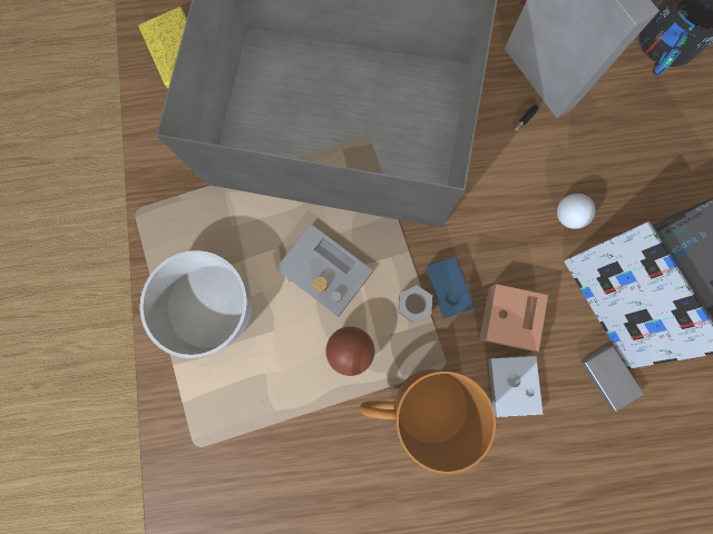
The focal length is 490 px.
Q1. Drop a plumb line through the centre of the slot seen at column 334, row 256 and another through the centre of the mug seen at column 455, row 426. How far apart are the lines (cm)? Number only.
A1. 21

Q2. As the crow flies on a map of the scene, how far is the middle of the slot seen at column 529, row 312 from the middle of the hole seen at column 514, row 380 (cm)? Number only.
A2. 8

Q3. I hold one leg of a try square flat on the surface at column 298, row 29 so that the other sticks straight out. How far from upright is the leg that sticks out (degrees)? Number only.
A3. 90

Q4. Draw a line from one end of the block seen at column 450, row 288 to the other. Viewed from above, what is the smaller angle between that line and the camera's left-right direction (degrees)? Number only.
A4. 72

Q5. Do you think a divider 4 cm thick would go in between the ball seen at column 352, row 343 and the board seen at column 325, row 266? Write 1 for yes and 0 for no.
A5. 0

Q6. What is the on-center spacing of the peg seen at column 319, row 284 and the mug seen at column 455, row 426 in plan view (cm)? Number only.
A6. 20

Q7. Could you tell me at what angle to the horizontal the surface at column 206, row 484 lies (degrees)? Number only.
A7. 0

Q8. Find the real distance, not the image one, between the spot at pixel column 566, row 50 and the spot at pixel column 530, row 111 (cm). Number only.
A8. 9

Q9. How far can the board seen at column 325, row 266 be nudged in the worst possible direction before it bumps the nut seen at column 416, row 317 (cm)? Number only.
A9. 4

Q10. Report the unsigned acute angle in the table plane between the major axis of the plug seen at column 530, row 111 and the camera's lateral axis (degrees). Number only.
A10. 49

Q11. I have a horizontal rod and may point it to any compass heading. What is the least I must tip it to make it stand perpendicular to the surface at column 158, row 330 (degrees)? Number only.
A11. 7

